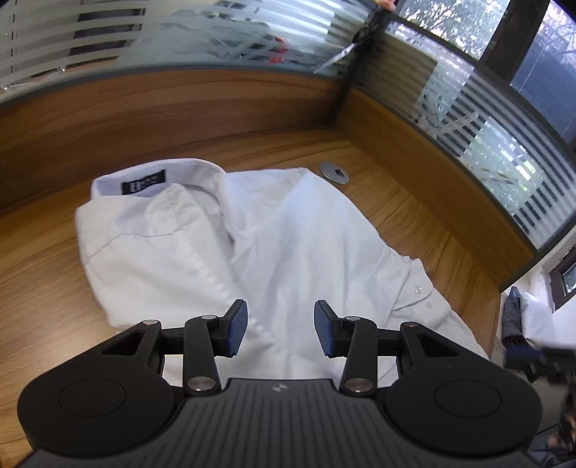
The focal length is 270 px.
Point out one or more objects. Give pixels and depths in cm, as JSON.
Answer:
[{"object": "wooden worktop", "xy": [413, 215], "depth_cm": 52.0}]

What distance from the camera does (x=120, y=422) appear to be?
0.04 meters

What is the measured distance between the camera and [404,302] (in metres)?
0.33

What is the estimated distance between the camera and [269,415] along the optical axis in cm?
5.1

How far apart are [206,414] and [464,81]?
0.65 metres

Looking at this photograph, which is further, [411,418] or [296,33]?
[296,33]

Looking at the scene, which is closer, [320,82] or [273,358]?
[273,358]

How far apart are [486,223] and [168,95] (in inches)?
25.46

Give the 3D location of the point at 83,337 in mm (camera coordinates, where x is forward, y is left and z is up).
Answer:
(184, 185, -88)

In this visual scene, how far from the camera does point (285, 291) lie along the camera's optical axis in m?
0.26

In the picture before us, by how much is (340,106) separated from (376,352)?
25.89 inches

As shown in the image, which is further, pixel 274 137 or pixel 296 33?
pixel 274 137

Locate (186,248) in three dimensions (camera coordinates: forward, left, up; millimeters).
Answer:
(220, 85, -6)

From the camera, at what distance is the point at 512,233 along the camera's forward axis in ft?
1.42

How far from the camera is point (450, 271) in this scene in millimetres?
447

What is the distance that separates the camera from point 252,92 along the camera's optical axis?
16.54 inches

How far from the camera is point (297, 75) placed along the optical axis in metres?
0.46

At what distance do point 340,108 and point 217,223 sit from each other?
48.6 cm
